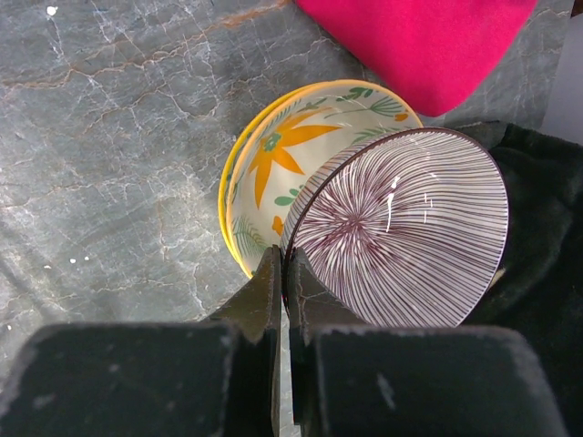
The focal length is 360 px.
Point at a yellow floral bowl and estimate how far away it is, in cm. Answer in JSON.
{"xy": [274, 167], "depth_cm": 21.1}
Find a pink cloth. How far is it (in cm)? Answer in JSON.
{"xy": [428, 37], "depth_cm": 20.6}
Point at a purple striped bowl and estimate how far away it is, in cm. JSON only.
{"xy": [401, 228], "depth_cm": 18.0}
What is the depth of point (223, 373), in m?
0.032
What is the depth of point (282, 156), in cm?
21.0
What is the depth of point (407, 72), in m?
0.216
